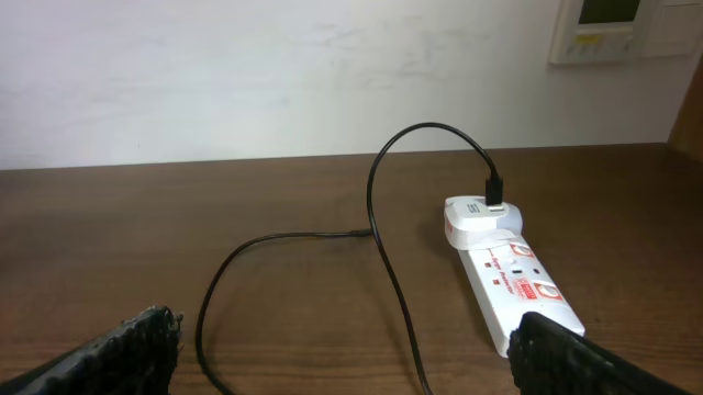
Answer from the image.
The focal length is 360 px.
After a pan to centre the socket at pixel (522, 291) that goes twice as far as needed, on which side of centre does the socket at pixel (522, 291) end up, right or left?
left
Would the horizontal pixel coordinate of the centre be smaller than that of the white plug at pixel (481, 217)?
yes
Was the camera aimed too far right to have the white plug at pixel (481, 217) centred?
no
